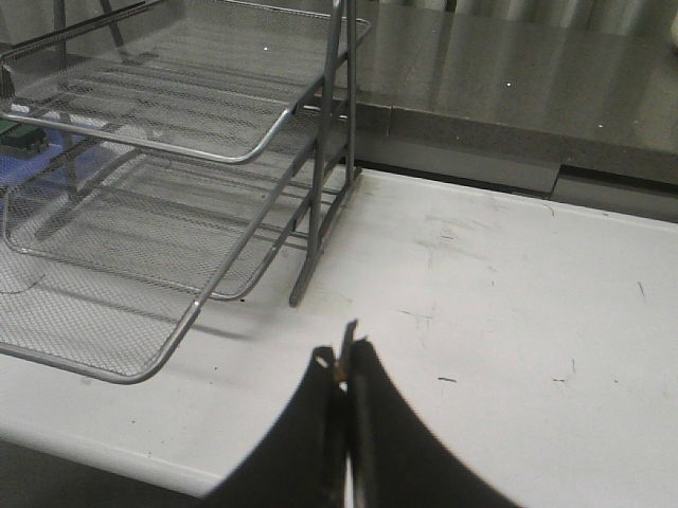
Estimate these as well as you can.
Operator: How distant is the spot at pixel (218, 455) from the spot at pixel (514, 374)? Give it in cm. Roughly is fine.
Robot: 25
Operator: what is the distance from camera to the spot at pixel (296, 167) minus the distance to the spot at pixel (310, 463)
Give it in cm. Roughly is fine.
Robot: 38
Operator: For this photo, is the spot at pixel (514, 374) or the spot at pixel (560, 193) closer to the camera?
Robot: spot at pixel (514, 374)
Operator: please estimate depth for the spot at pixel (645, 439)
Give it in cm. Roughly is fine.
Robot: 40
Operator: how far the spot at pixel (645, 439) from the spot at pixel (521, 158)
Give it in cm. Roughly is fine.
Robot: 37
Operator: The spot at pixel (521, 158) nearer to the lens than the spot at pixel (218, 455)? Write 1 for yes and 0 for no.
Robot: 0
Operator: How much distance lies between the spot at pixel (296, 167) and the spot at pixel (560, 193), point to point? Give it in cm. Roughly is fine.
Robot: 41
